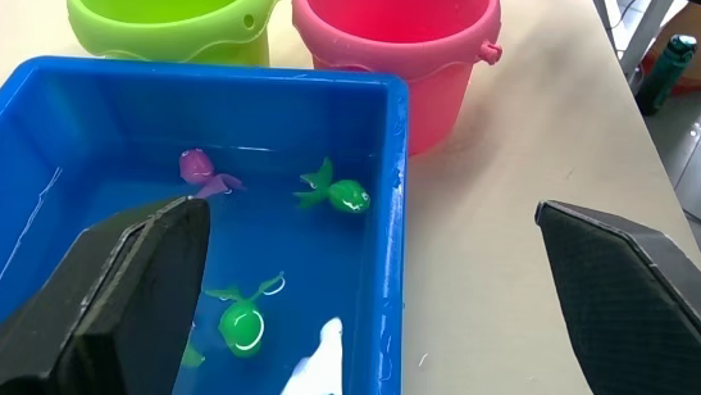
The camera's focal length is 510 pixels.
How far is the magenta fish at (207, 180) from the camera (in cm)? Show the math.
True size ≈ 3.0 cm
Edge pixels: (179, 158), (224, 193)
Size in the image = √((224 − 179)² + (193 − 158)²) = 57 px
Depth = focal length × true size / size in the image = 510 × 3.0 / 57 = 26.8 cm
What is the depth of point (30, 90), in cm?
23.8
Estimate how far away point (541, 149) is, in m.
0.319
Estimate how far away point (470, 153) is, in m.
0.316
